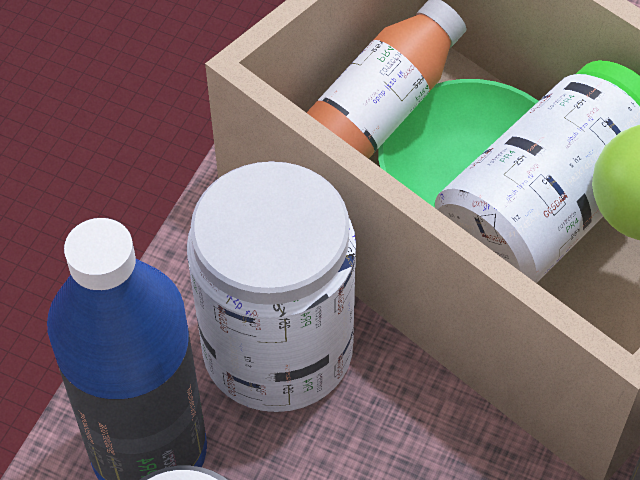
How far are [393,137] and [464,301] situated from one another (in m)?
0.166

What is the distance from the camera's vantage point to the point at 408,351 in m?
0.837

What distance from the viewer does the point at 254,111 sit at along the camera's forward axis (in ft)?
2.613

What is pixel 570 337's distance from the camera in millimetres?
704

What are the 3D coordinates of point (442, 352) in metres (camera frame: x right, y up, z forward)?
(0.070, -0.065, 0.821)

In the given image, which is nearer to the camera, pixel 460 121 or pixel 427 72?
pixel 427 72

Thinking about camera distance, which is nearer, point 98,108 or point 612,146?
point 612,146

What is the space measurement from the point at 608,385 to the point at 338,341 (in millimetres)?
151

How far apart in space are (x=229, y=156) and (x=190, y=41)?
120.0 cm

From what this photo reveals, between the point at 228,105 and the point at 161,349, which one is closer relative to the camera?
the point at 161,349

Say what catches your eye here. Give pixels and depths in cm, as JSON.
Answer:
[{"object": "bottle", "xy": [389, 78], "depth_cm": 84.9}]

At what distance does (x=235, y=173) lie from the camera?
2.447ft

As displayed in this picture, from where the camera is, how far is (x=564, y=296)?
0.853 m

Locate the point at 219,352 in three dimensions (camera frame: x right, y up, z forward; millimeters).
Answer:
(-55, -61, 775)

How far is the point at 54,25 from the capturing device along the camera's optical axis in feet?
6.722

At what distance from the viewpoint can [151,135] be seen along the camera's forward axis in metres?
1.938

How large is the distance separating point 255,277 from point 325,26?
0.683ft

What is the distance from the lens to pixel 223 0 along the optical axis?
6.802 ft
